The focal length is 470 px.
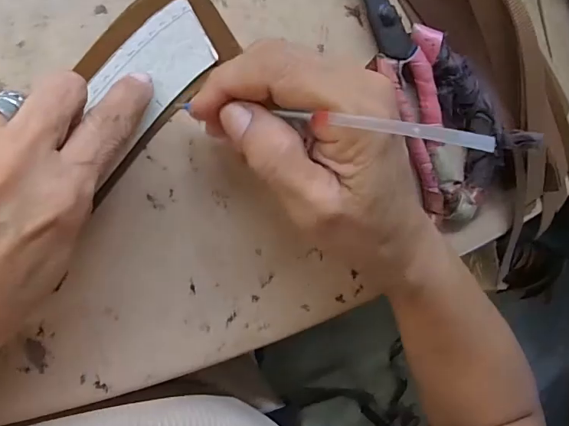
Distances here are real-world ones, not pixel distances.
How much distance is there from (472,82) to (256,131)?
0.15m

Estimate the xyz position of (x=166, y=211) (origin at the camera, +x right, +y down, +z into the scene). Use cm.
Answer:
(-5.1, -0.1, 20.1)

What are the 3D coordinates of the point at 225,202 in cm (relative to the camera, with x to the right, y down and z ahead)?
(-2.7, -0.5, 21.2)

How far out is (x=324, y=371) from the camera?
1.18 meters

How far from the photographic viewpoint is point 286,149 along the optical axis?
0.500 ft

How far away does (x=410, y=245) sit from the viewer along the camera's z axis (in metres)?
0.18

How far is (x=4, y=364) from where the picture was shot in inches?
6.91

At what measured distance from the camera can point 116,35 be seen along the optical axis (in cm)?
17.8

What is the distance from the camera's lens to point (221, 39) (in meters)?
0.20

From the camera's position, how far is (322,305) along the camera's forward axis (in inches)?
9.57

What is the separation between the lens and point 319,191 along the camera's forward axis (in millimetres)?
157

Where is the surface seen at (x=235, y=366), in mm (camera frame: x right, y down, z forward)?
(-33, 116, 345)

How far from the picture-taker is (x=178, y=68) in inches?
7.54
